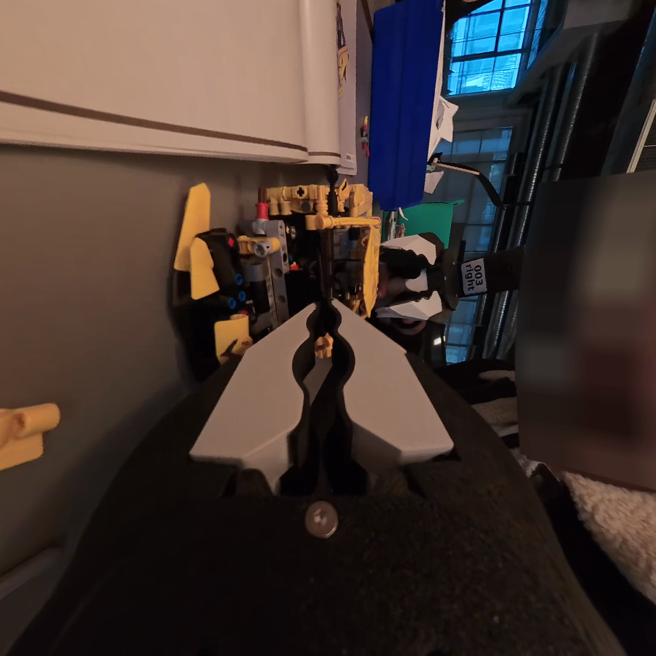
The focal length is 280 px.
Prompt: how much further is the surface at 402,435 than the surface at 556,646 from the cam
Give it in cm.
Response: 3.1cm

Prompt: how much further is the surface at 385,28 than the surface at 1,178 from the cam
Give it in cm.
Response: 35.7cm

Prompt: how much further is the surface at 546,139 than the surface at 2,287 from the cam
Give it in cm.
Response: 474.1cm

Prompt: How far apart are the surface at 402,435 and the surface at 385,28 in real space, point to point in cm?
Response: 60.6cm

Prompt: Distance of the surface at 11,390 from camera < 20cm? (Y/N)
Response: Y

